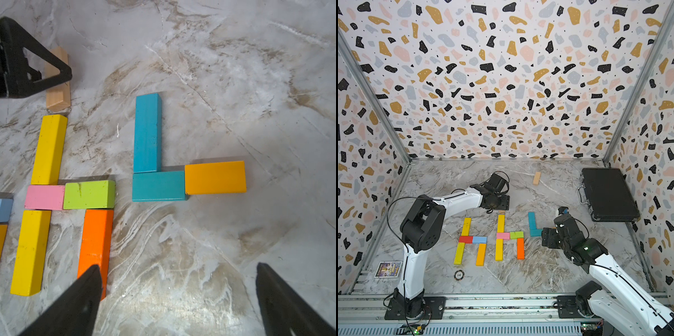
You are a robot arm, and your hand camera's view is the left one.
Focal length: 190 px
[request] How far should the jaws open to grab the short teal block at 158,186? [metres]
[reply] 0.029 metres
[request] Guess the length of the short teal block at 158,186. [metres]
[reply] 0.059 metres
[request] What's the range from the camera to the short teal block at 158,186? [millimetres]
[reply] 202 millimetres
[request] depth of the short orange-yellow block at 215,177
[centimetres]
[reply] 18.9 centimetres
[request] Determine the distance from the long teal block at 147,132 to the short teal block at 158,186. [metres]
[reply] 0.060 metres
